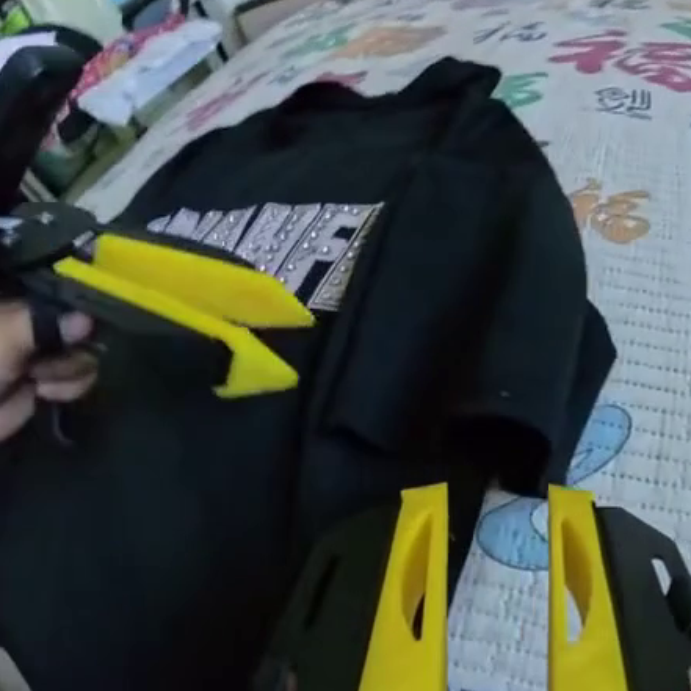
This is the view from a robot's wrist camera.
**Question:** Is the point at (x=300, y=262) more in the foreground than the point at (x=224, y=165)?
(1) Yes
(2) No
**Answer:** 1

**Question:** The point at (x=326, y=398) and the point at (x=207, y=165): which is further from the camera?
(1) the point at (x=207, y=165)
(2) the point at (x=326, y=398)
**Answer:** 1

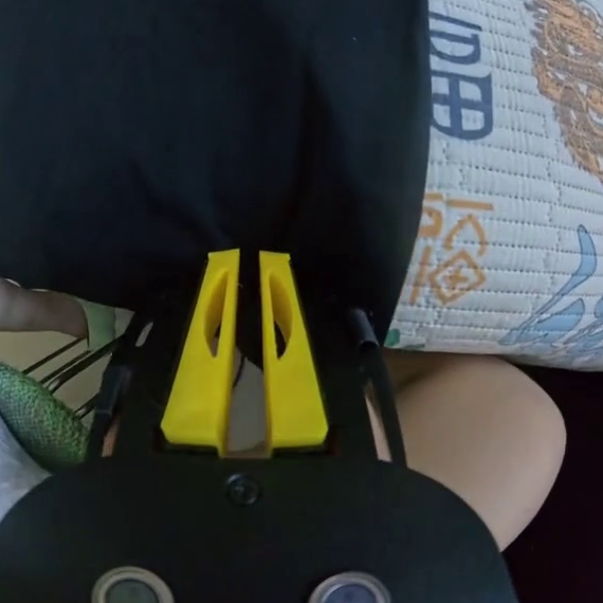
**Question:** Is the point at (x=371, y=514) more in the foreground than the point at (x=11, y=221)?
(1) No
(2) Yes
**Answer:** 2

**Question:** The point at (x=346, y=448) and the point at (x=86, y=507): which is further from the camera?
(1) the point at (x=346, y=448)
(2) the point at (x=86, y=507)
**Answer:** 1

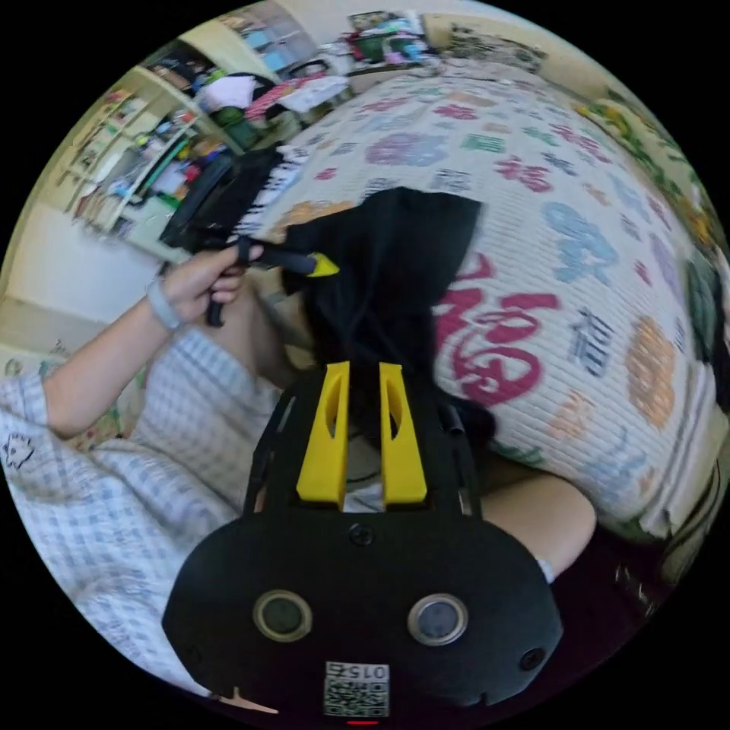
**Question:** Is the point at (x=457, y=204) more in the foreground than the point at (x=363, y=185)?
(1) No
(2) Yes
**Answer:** 2

